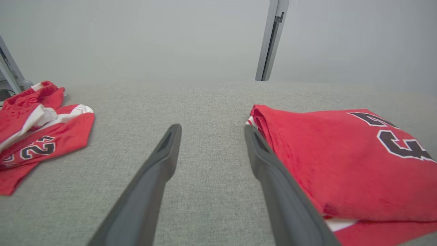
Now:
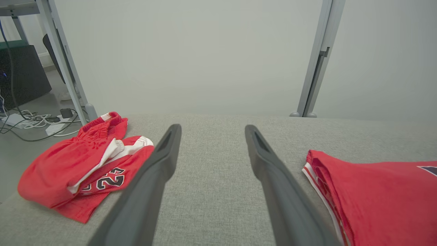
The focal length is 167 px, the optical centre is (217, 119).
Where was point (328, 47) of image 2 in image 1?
[283, 12]
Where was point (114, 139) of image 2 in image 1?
[40, 106]
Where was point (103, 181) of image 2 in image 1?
[28, 151]
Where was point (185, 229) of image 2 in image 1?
[123, 186]
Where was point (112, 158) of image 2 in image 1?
[40, 126]
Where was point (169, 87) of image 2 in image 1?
[120, 57]
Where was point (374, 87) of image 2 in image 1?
[324, 54]
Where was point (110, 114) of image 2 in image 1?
[43, 83]
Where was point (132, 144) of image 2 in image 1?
[68, 112]
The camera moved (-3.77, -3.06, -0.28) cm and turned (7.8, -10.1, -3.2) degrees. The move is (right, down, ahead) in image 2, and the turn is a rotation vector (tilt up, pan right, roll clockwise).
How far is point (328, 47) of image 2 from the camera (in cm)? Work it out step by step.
Same point in image 1: (283, 12)
Lens distortion: small
With the camera's turn undone = (283, 12) rotated by (-7.8, 10.1, 3.2) degrees = (319, 38)
Disparity in x = 319 - 328 = -9 px, too small to triangulate
Depth ≈ 57.8 cm
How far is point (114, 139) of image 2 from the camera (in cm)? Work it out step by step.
Same point in image 1: (40, 106)
Lens distortion: too large to triangulate
Depth ≈ 25.6 cm
